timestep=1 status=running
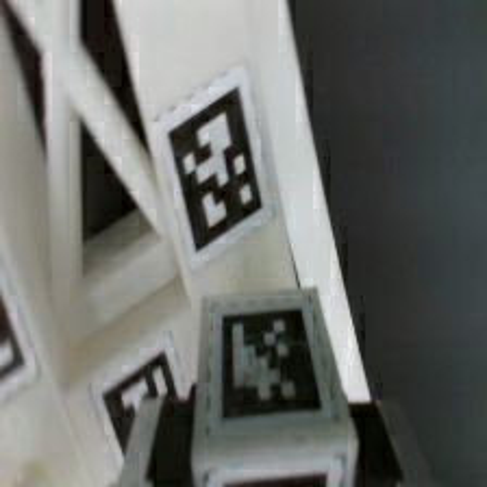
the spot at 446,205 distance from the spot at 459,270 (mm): 28
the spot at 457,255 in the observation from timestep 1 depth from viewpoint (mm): 214
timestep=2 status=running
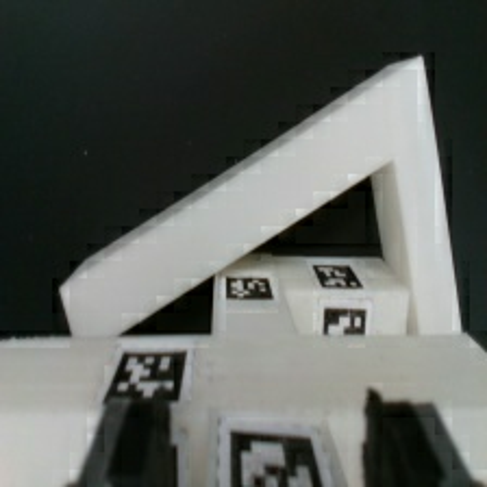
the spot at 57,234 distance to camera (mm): 178
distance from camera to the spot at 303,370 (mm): 107
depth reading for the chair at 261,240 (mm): 157
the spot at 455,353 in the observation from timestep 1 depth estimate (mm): 228
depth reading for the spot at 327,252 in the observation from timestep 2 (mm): 188
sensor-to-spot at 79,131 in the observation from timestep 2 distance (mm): 173
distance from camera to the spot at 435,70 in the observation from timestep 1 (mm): 192
